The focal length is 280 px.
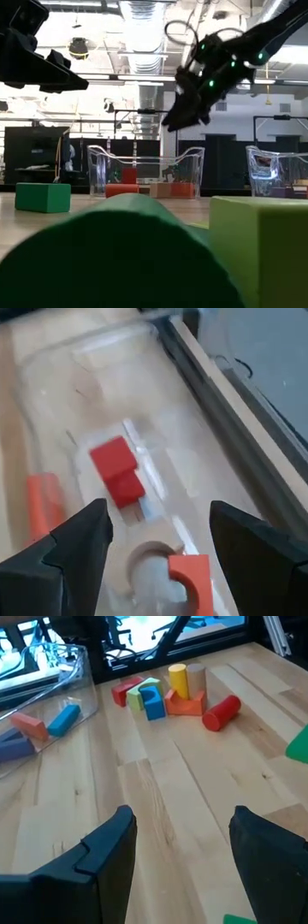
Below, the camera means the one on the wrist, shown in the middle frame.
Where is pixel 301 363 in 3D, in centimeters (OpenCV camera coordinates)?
(75.8, -50.6, 148.0)

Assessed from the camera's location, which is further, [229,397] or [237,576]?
[229,397]

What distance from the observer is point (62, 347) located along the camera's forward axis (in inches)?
15.01

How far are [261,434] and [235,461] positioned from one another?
3.4 cm

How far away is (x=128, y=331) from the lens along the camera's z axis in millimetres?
387

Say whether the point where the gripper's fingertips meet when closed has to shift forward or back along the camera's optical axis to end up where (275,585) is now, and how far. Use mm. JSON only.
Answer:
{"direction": "back", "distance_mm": 43}

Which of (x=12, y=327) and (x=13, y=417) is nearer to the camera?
(x=13, y=417)

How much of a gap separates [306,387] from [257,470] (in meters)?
1.37

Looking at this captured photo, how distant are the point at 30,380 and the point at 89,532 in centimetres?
33.8

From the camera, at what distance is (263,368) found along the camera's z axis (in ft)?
4.86

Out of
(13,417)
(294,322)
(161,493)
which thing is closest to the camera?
(161,493)

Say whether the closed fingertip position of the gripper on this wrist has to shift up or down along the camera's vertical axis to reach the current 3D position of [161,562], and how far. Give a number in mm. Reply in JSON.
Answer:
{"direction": "down", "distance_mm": 63}

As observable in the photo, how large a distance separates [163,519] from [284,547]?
183 millimetres

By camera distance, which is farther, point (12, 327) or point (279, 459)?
point (12, 327)

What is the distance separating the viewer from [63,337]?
39.2 centimetres

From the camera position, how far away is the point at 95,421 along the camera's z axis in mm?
312

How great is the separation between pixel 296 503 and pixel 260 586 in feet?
0.59

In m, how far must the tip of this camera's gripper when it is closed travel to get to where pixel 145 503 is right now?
0.15

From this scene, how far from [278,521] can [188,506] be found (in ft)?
0.24

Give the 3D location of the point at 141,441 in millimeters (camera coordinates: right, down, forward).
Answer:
(-14, -21, 293)

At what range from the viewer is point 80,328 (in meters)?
0.40

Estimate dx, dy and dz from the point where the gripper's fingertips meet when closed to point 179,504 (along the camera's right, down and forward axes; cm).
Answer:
(2.0, 1.9, 14.6)

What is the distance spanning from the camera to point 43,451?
0.29 metres

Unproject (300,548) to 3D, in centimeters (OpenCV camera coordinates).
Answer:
(3.5, 2.1, 6.9)

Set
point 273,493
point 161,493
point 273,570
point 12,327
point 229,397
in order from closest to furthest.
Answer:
point 273,570, point 273,493, point 161,493, point 229,397, point 12,327

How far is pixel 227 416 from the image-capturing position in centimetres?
28.1

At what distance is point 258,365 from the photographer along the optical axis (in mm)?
1496
